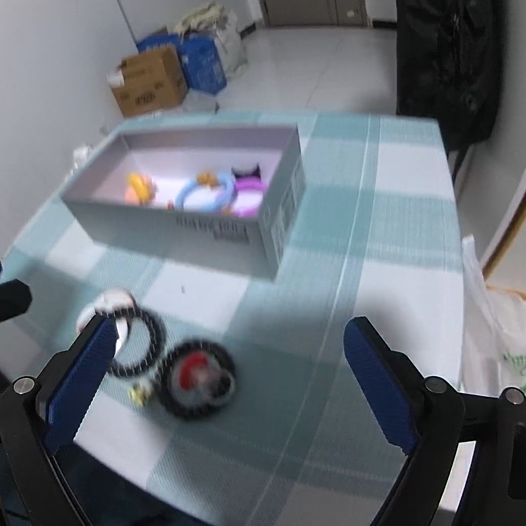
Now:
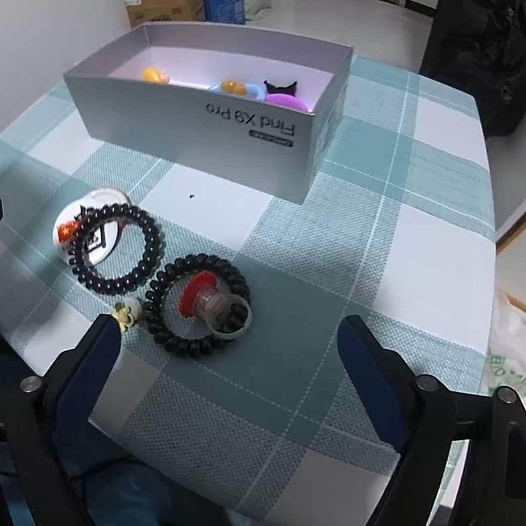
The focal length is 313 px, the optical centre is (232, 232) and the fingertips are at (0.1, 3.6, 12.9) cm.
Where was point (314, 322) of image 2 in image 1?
[289, 382]
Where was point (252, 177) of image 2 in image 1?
[228, 265]
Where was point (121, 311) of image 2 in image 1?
[138, 391]
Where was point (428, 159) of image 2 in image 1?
[390, 207]
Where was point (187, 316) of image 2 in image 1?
[187, 389]
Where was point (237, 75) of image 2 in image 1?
[209, 166]
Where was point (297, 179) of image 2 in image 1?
[263, 264]
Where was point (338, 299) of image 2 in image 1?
[309, 361]
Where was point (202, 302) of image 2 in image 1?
[197, 377]
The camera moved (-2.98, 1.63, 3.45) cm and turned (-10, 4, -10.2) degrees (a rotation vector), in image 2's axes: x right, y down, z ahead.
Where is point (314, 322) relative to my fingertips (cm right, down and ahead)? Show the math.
Same point in image 1: (289, 382)
Lens distortion: noticeable, but triangulation still works here
Corrected for the turn = (289, 382) rotated by (10, -4, 10.2) degrees = (243, 324)
Parallax in x = 243 - 314 = -71 px
Pixels from centre = 243 - 232 = 11 px
Depth = (focal length · move right - pixels from centre · move ahead) / parallax = (313 · (-2.98) - 11 · 3.45) / (-71) = (-932.74 - 37.95) / (-71) = -970.69 / (-71) = 13.7 cm
Right of the camera ≈ 3.8 cm
Down from the camera ≈ 4.2 cm
Offset = (right, down, depth) - fingertips = (3.8, 4.2, 13.7) - (0.1, 3.6, 12.9) = (3.7, 0.6, 0.8) cm
If I closed now, would that point be between the fingertips? maybe
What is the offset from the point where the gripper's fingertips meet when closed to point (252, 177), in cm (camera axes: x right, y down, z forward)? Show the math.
Same point in image 1: (228, 265)
Lens distortion: small
Corrected for the turn = (228, 265) rotated by (10, -4, 10.2) degrees = (205, 207)
Parallax in x = 205 - 252 = -47 px
Pixels from centre = 205 - 232 = -27 px
Depth = (focal length · move right - pixels from centre · move ahead) / parallax = (313 · (-2.98) - (-27) · 3.45) / (-47) = (-932.74 - (-93.15)) / (-47) = -839.59 / (-47) = 17.9 cm
Right of the camera = (x - centre x) · depth / focal length = (252 - 232) · 17.9 / 313 = 1.1 cm
Down from the camera = (y - centre y) · depth / focal length = (177 - 232) · 17.9 / 313 = -3.1 cm
Offset = (right, down, depth) - fingertips = (1.1, -3.1, 17.9) - (0.1, 3.6, 12.9) = (1.0, -6.7, 5.0) cm
If I closed now, would that point be between the fingertips? no
